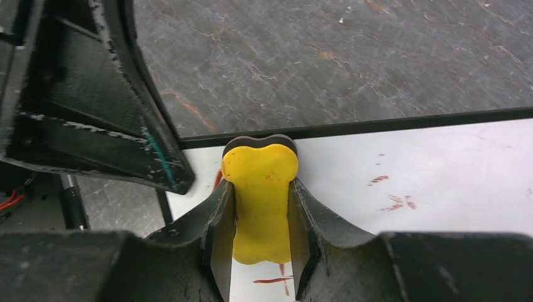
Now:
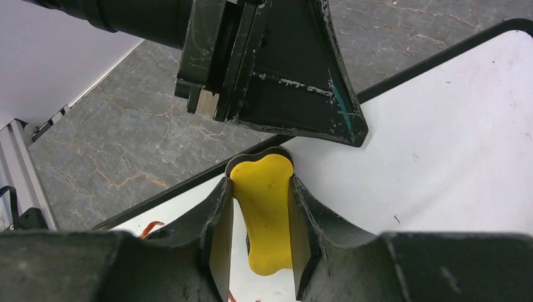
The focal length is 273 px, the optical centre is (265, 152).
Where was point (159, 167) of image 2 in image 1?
[194, 91]
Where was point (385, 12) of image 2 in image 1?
[474, 12]
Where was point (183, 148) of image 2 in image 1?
[226, 79]
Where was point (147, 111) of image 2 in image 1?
[190, 25]
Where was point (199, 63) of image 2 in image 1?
moved
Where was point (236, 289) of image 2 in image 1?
hidden
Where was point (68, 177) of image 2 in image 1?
hidden
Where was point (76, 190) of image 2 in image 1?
hidden
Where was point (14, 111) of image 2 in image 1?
out of view
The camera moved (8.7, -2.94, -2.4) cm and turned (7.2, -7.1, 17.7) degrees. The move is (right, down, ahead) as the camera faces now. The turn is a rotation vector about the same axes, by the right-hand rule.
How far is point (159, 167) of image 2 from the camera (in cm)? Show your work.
Match in image 1: (194, 91)
Lens distortion: small
Corrected for the turn = (194, 91) rotated by (-7.2, 7.1, -17.7) degrees = (220, 145)
Parallax in x = 220 - 159 = 61 px
Pixels from centre = 220 - 265 = -45 px
Depth = (focal length * move right - pixels from centre * move ahead) / parallax = (273 * 8.7 - (-45) * (-2.4)) / 61 = (2375.1 - 108) / 61 = 2267.1 / 61 = 37.2 cm
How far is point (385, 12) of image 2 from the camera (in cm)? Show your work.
Match in image 1: (474, 12)
Lens distortion: small
Corrected for the turn = (474, 12) rotated by (-7.2, 7.1, -17.7) degrees = (464, -20)
Parallax in x = 464 - 385 = 79 px
Pixels from centre = 464 - 265 = 199 px
Depth = (focal length * move right - pixels from centre * move ahead) / parallax = (273 * 8.7 - 199 * (-2.4)) / 79 = (2375.1 - (-477.6)) / 79 = 2852.7 / 79 = 36.1 cm
